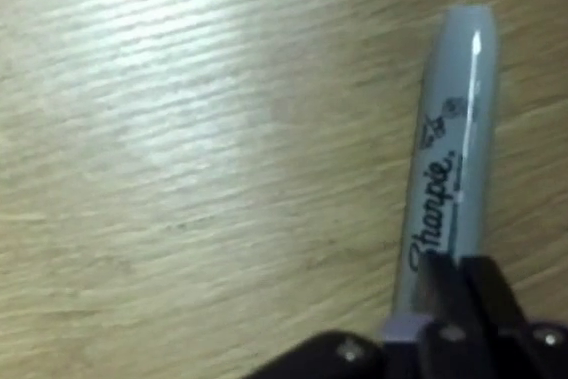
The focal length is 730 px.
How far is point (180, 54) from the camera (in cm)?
18.9
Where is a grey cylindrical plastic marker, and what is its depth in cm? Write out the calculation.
Pixel: (459, 80)
Edges: (413, 155), (488, 165)
Span in the image = √((488 - 413)² + (165 - 155)²) = 76 px
Actual span ≈ 1.9 cm
Distance from the camera = focal length × actual span / span in the image = 730 × 1.9 / 76 = 18.2 cm
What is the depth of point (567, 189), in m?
0.202
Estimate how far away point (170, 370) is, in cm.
18.5
